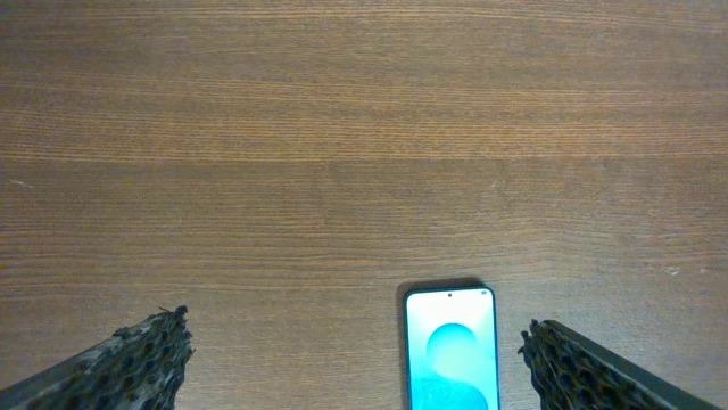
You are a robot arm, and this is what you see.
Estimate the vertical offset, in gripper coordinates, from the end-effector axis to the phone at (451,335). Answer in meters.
Down: 0.154 m.
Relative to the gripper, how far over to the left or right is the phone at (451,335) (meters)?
Right: 0.071 m.
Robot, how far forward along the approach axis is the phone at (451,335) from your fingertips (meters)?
0.152 m.
